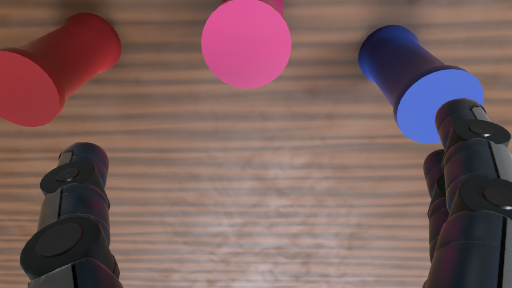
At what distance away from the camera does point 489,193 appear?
0.068m

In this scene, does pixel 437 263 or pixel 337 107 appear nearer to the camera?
pixel 437 263

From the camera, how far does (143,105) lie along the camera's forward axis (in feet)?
1.322

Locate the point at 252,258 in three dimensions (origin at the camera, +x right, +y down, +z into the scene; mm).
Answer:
(-6, 186, 548)

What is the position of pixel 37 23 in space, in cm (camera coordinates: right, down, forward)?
(-23.0, -12.7, 35.5)

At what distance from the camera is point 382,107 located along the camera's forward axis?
0.396m

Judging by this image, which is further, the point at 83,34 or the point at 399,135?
the point at 399,135

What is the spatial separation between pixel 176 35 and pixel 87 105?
5.72 inches

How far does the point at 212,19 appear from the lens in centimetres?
22.2

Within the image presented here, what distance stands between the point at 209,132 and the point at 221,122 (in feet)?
0.071

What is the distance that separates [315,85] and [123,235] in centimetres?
37.5

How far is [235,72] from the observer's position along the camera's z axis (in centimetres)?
24.1

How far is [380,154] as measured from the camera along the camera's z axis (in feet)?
1.416

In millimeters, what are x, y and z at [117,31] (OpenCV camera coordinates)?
(-147, -119, 357)

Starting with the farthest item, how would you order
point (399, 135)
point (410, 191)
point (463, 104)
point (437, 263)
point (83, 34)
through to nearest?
point (410, 191) → point (399, 135) → point (83, 34) → point (463, 104) → point (437, 263)

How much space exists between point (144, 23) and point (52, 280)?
1.087ft

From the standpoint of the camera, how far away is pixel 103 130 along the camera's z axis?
1.390ft

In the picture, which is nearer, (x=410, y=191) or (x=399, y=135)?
(x=399, y=135)

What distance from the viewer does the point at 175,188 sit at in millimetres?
472

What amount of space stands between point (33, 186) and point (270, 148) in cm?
34.2

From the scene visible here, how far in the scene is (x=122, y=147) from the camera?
43.7 cm

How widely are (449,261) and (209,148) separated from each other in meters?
0.387

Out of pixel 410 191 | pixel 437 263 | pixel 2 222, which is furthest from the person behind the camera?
pixel 2 222
